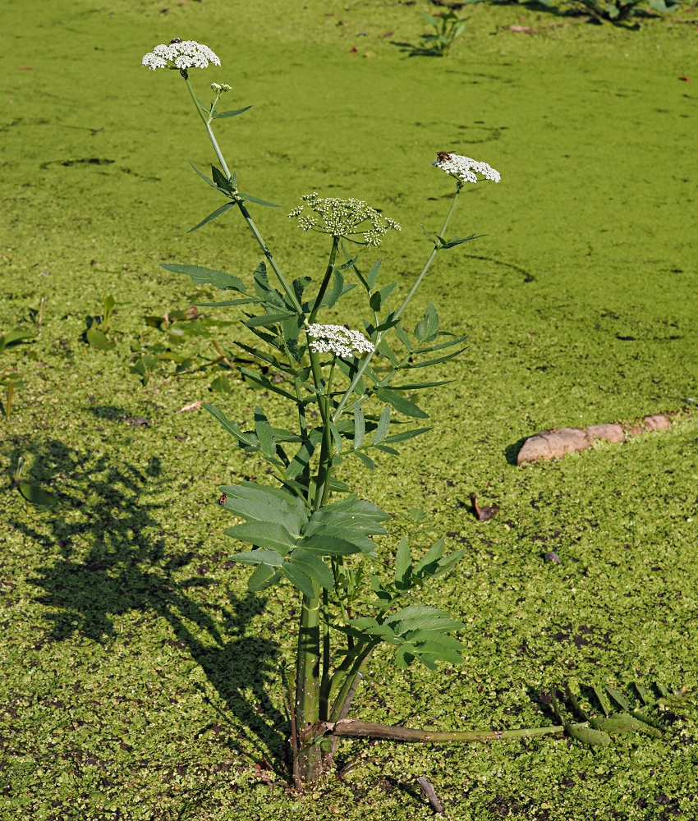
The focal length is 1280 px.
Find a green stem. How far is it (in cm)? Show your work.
Location: (241, 205)
Edge pixels: (182, 74), (299, 315)
Apparent size = sqrt((299 - 182)**2 + (315 - 74)**2) = 268 px
Physical size ~ 26.2 cm
Distance from the camera = focal length * physical size / apparent size = 1280 * 26.2 / 268 = 125.1 cm
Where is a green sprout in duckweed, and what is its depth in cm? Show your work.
Location: (327, 436)
Edge pixels: (200, 45), (378, 735)
Apparent size = sqrt((378 - 200)**2 + (735 - 45)**2) = 713 px
Physical size ~ 72.3 cm
Distance from the camera = focal length * physical size / apparent size = 1280 * 72.3 / 713 = 129.8 cm
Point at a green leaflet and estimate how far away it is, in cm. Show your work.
Location: (267, 506)
Edge pixels: (221, 490), (307, 519)
Apparent size = sqrt((307 - 221)**2 + (519 - 490)**2) = 91 px
Physical size ~ 8.3 cm
Distance from the camera = focal length * physical size / apparent size = 1280 * 8.3 / 91 = 116.7 cm
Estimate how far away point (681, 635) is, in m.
1.647
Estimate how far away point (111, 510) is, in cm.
184.2
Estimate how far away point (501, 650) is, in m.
1.616
